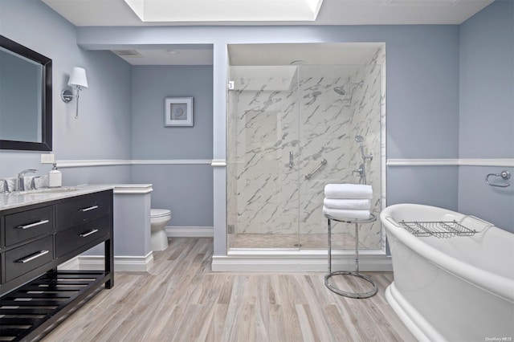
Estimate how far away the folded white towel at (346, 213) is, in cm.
238.5
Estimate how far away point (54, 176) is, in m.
2.264
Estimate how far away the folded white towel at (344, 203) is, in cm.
238.1
